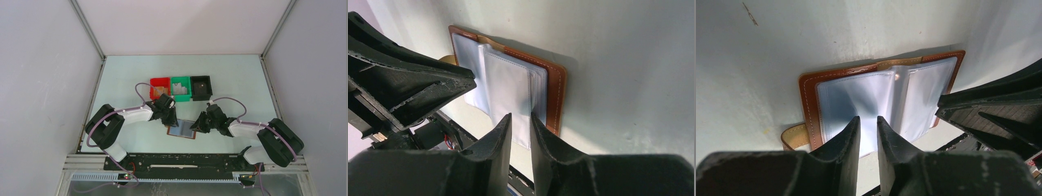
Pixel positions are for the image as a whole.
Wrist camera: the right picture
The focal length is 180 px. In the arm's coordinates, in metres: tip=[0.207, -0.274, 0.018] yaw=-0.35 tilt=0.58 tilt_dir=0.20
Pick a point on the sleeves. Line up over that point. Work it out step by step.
Sleeves: at (859, 94)
Where the gripper would land: (864, 115)
Error right in the picture ~ -0.004 m
Error up in the picture ~ 0.022 m
Picture right, in the arm's axes = (cos(yaw), sin(yaw)) = (cos(-0.35), sin(-0.35)) = (0.939, -0.343)
Picture up, in the arm's axes = (-sin(yaw), cos(yaw)) = (0.343, 0.939)
Move = error right * picture right + error up * picture up = -0.004 * (0.939, -0.343) + 0.022 * (0.343, 0.939) = (0.004, 0.022) m
Goal = tip + move = (0.207, -0.274) + (0.004, 0.022) = (0.211, -0.252) m
Distance to move = sqrt(0.004**2 + 0.022**2) = 0.022 m
Already lined up (within 0.02 m)? 0.022 >= 0.02, so no
